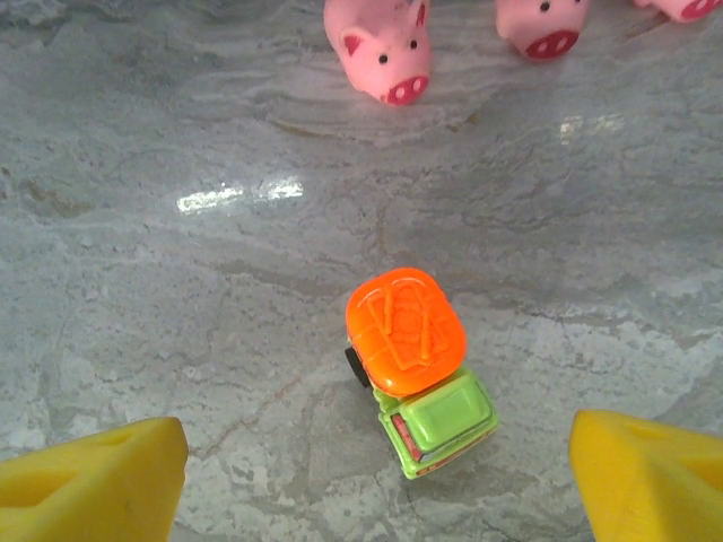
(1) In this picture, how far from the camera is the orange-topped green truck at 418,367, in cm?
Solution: 10.1 cm
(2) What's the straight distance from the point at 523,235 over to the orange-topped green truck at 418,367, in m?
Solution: 0.067 m
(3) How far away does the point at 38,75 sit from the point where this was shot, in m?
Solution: 0.190 m
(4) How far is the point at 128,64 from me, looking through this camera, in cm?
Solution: 18.6 cm
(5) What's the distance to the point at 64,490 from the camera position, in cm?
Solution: 6.3 cm
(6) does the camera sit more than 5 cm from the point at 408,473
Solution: yes
